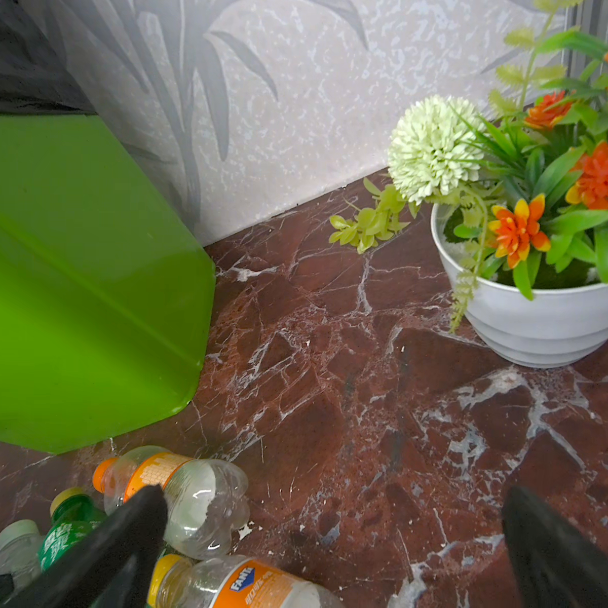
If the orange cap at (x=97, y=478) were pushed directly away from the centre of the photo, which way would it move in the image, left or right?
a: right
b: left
b
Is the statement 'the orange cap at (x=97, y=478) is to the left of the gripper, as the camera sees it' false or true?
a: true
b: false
a
